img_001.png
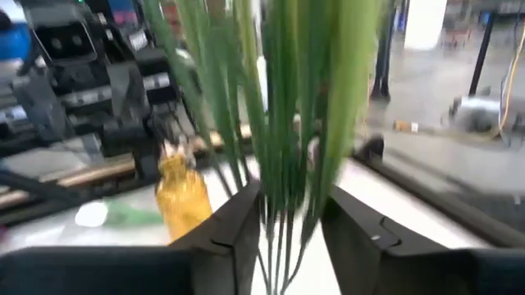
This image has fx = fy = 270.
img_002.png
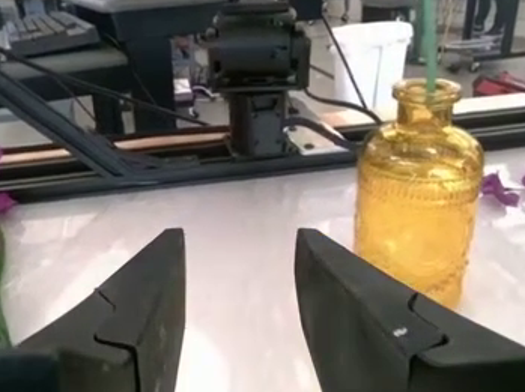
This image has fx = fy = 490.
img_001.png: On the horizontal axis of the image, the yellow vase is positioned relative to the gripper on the left.
